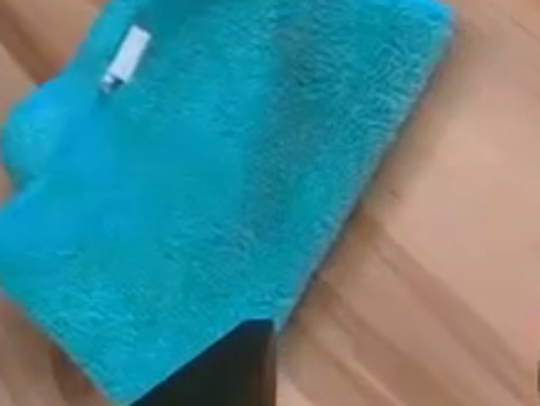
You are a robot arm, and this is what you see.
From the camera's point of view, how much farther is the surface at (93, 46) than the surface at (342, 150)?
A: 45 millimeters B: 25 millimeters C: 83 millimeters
C
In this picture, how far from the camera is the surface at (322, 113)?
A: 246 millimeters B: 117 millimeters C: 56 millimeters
A
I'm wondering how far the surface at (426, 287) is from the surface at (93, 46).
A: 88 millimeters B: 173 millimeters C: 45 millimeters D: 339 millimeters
B
